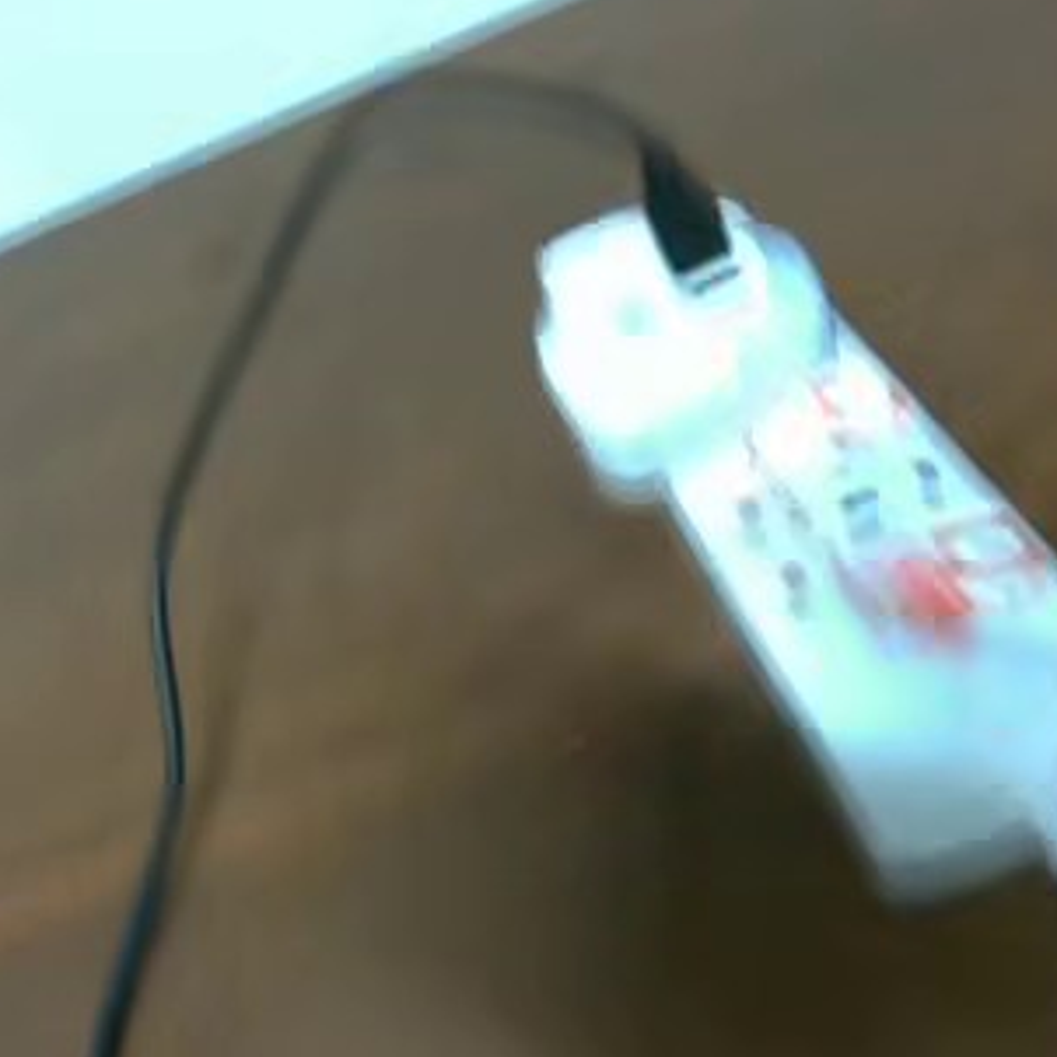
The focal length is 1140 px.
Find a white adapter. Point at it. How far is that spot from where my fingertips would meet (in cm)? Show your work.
Where the fingertips would meet: pixel (473, 873), depth ≈ 9.5 cm
White adapter: pixel (943, 652), depth ≈ 23.1 cm
Forward = object depth - fingertip depth = 23.1 - 9.5 = 13.6 cm
Right of the fingertips ≈ 9.6 cm
Down from the fingertips ≈ 0.5 cm
Total distance = √(forward² + right² + down²) = √(13.6² + 9.6² + 0.5²) = 16.7 cm
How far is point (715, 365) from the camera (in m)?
0.26
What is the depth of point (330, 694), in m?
0.30
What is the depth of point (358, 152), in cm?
49.0
